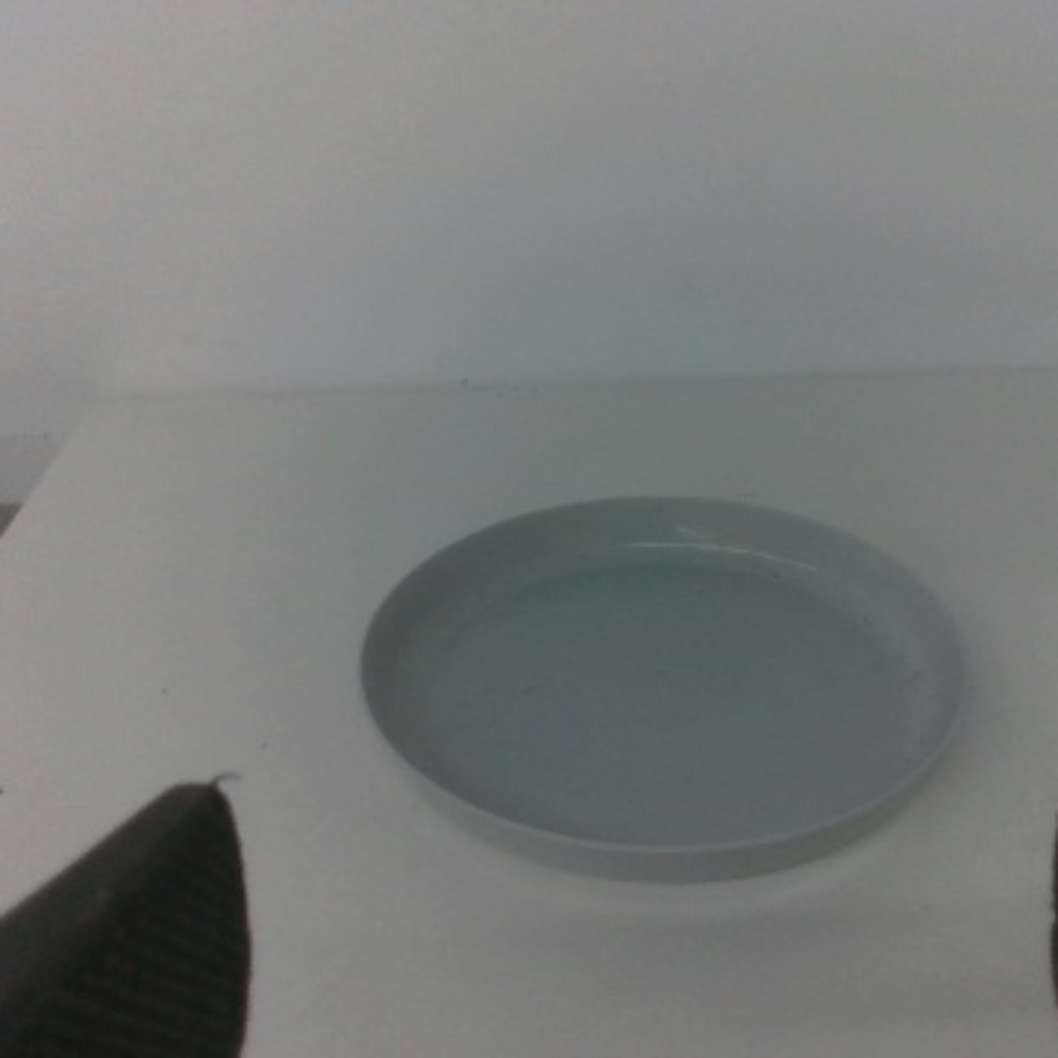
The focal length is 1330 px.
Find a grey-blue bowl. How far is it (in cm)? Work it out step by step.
Position in the image: (662, 683)
Edges: (362, 689), (965, 689)
Size in the image = 965 - 362 = 603 px
Real size: about 18.2 cm
Distance = focal length * real size / size in the image = 1330 * 18.2 / 603 = 40.1 cm
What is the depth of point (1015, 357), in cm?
64.2
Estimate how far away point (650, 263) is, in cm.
60.5
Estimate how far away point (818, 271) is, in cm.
61.3
